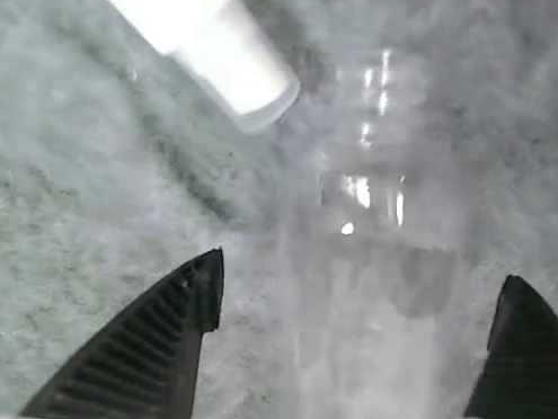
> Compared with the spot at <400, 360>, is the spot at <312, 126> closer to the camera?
yes
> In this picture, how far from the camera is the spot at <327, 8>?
11.6 cm
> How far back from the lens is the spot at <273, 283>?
15.0 cm
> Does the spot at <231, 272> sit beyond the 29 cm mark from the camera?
no
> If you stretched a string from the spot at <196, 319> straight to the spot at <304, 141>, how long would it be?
5.2 cm
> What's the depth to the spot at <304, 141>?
13.1 cm
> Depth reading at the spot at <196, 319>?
11.5 cm
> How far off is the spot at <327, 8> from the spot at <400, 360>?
10.8 cm
